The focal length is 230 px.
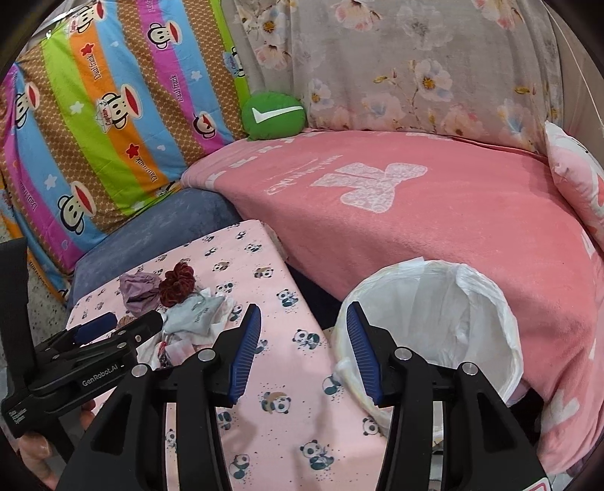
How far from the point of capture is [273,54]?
0.872 metres

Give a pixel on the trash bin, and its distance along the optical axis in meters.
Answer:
(434,325), 0.357 meters

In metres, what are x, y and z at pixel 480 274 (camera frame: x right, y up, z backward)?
(0.249, -0.028, -0.259)

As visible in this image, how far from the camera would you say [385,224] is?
37.5 centimetres

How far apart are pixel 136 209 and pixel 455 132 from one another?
4.564 feet

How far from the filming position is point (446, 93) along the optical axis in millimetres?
574

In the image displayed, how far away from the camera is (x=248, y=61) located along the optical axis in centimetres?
92.8

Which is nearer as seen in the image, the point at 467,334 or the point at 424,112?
the point at 467,334

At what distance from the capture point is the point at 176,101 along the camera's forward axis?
30.69 inches

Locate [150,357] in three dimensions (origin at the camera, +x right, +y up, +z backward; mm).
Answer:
(-215, -144, -255)

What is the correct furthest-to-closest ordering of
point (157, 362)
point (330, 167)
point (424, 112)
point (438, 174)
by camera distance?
point (424, 112)
point (330, 167)
point (438, 174)
point (157, 362)

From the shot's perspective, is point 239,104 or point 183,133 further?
point 239,104

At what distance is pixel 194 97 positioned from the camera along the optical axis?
85.0cm

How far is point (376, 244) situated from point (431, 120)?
27.86 inches

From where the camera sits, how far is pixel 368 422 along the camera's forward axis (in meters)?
0.188

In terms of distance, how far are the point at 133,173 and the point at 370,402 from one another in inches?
43.98

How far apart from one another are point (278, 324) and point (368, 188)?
0.336 m

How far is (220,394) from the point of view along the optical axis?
0.210 ft
